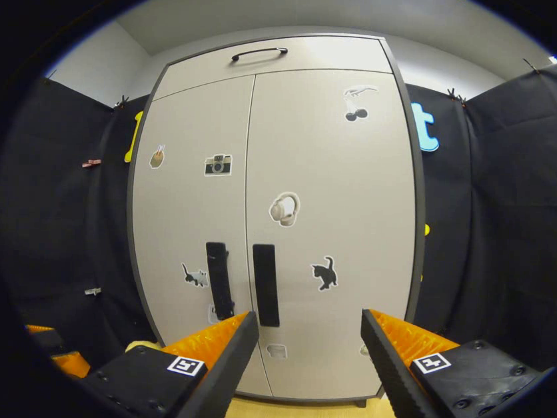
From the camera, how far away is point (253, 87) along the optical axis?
317 mm

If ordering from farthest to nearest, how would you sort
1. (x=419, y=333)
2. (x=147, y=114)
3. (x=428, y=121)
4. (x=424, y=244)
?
(x=428, y=121)
(x=147, y=114)
(x=424, y=244)
(x=419, y=333)

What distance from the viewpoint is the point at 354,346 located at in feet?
0.92

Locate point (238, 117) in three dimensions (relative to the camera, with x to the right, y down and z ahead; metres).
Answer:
(-0.070, -0.169, 0.318)

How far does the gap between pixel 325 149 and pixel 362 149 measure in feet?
0.18

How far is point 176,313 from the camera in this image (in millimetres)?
344

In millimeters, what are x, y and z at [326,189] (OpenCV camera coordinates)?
(66, -32, 291)

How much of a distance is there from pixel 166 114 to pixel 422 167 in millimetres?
470

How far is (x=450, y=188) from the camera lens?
0.67 meters

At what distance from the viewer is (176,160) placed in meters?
0.34

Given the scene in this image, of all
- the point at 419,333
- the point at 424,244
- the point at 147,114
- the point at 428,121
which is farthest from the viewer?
the point at 428,121

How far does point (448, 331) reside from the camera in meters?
0.62

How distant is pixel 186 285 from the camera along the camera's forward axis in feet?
1.10

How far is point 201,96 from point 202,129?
0.282 ft

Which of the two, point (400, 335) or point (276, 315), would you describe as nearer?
point (400, 335)

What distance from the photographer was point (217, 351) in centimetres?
8.7

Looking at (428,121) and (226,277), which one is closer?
(226,277)

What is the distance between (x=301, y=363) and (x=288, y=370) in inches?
1.55

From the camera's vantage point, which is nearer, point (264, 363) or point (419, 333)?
point (419, 333)

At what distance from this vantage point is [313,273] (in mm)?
294

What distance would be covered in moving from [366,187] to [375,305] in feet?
0.68

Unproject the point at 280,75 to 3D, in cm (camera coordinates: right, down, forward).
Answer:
(-0.7, -26.5, 30.7)
